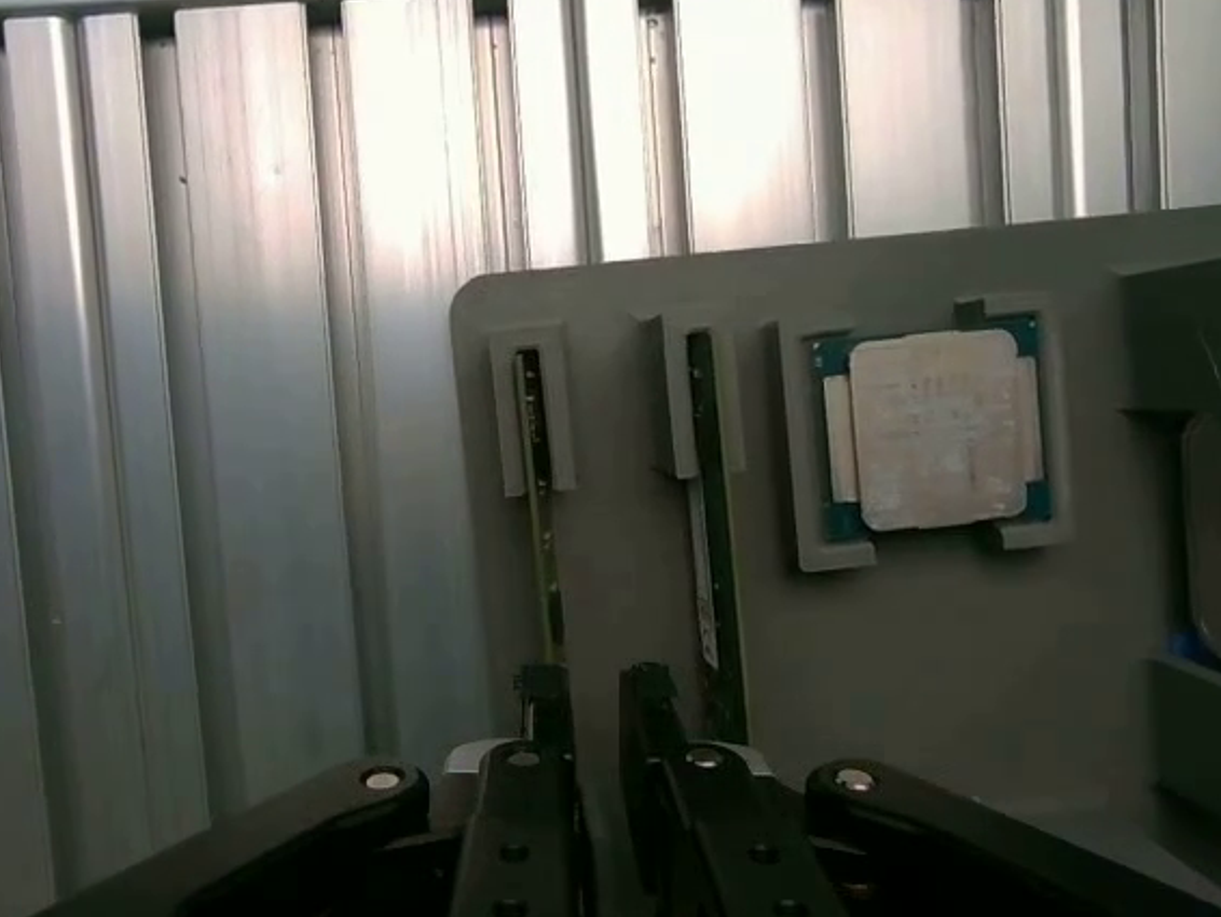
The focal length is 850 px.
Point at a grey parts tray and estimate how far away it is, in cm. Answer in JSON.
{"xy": [973, 659], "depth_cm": 20.5}
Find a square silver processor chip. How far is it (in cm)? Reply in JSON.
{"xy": [939, 400], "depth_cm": 18.7}
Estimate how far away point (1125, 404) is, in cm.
20.4
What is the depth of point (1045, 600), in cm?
20.5
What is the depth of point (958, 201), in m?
0.21
